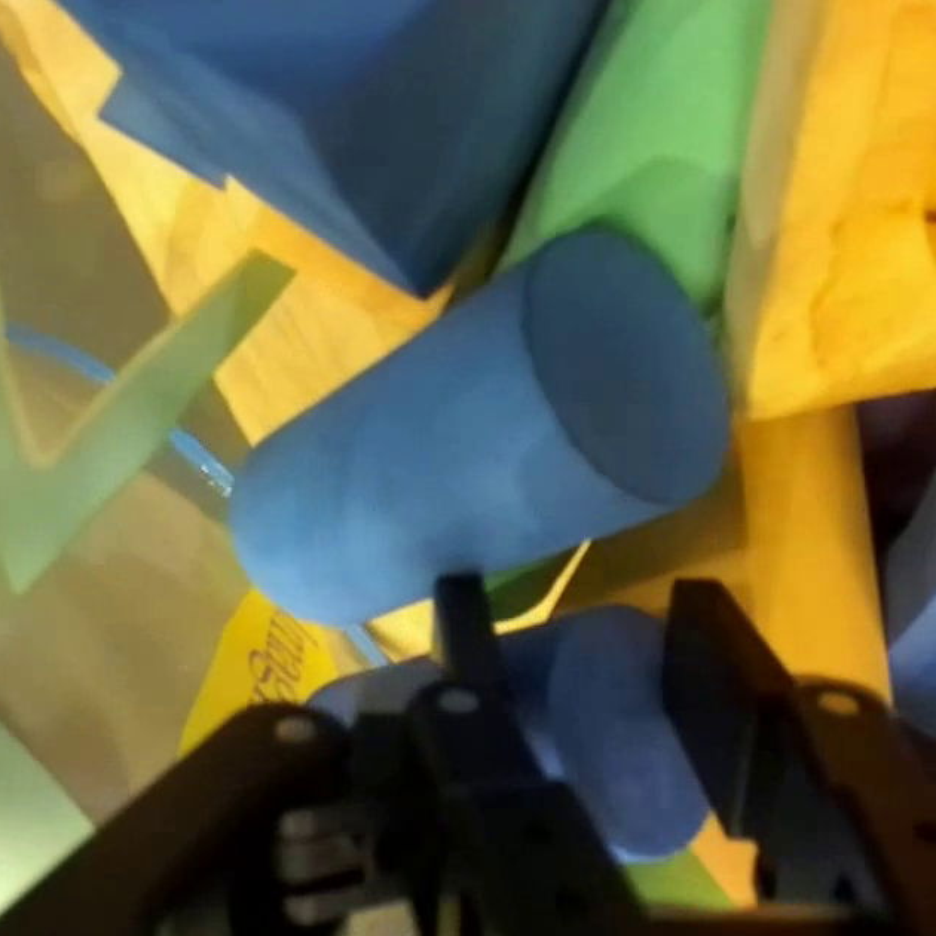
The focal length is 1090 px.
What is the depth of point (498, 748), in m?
0.12
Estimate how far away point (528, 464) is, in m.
0.14
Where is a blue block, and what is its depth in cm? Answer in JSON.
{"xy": [525, 433], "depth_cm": 13.8}
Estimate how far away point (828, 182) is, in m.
0.13
